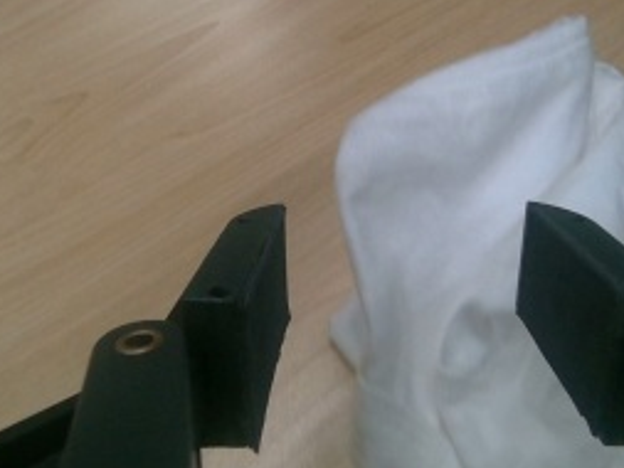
The distance from the camera to point (x=205, y=156) comes out to 220 millimetres.
The distance from the camera to point (x=129, y=156) comes out to 223 millimetres.
From where the picture was taken, point (x=188, y=185) is about 213 millimetres away.
